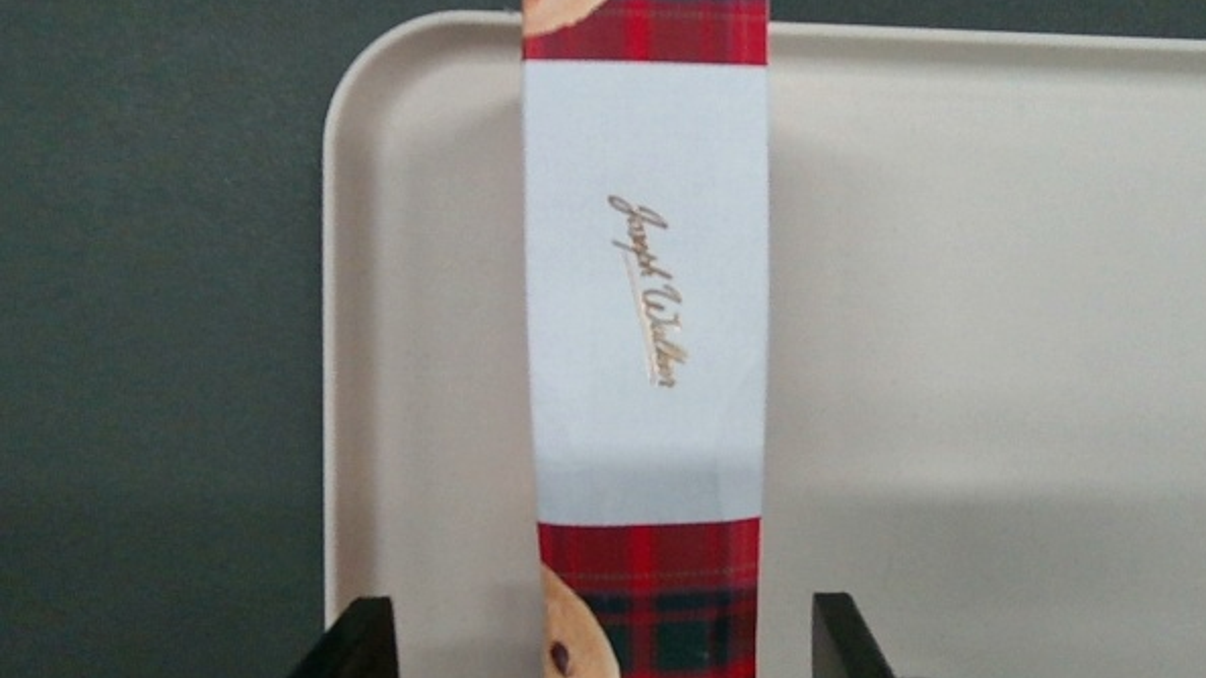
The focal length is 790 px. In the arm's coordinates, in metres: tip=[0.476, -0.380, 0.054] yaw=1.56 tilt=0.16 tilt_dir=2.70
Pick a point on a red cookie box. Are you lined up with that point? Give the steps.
Red cookie box: at (646, 364)
Where the gripper would land: (597, 603)
Error right in the picture ≈ 0.008 m
Error up in the picture ≈ 0.051 m
Picture right, in the arm's axes = (cos(yaw), sin(yaw)) = (cos(1.56), sin(1.56)) = (0.011, 1.000)
Picture up, in the arm's axes = (-sin(yaw), cos(yaw)) = (-1.000, 0.011)
Move = error right · picture right + error up · picture up = 0.008 · (0.011, 1.000) + 0.051 · (-1.000, 0.011) = (-0.051, 0.009) m
Target = tip + move = (0.476, -0.380) + (-0.051, 0.009) = (0.425, -0.371) m
Distance to move = √((-0.051)² + 0.009²) = 0.052 m
Lined up (within 0.02 m)? 0.052 ≥ 0.02, so no
